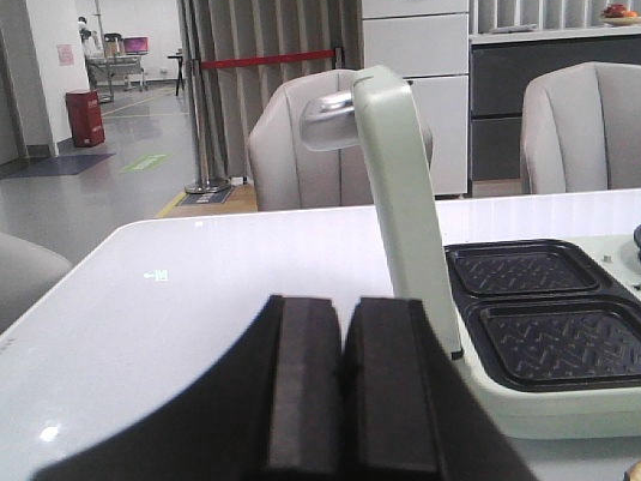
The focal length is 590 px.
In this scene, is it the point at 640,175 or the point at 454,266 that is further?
the point at 640,175

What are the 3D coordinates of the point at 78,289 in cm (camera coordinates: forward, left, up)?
(71.3, 28.4, -5.7)

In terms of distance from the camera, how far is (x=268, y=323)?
10.5 cm

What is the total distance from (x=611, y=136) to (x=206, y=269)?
3.508 ft

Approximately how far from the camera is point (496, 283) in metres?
0.51

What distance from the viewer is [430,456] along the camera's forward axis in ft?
0.24

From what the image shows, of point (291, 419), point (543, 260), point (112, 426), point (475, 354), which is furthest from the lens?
point (543, 260)

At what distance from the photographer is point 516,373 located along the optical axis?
378 mm

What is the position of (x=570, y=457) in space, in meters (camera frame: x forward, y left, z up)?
(0.380, -0.160, -0.138)

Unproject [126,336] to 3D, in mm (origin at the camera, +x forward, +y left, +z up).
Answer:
(590, 188, -92)

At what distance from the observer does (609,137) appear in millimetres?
1358

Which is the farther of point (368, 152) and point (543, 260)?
point (543, 260)

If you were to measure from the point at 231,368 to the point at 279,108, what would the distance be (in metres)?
1.51

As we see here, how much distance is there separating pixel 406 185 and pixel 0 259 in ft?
2.02

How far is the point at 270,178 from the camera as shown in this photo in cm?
155.4

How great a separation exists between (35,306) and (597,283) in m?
0.58

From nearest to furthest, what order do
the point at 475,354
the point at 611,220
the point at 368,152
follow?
the point at 368,152
the point at 475,354
the point at 611,220

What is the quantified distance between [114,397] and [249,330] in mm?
435

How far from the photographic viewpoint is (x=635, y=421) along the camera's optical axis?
354mm

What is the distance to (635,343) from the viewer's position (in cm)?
40.2

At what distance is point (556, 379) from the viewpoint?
1.192 ft

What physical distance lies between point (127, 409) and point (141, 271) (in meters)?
0.30

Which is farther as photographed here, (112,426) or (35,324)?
(35,324)
